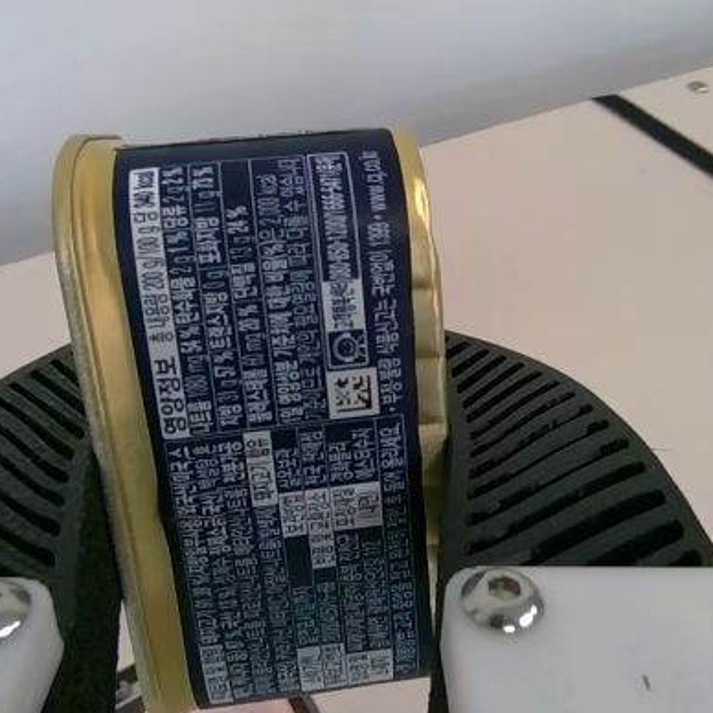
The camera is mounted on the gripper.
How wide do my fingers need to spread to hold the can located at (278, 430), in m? Approx. 0.047 meters
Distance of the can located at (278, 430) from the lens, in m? Approx. 0.096 meters
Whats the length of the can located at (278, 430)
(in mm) Approx. 79 millimeters
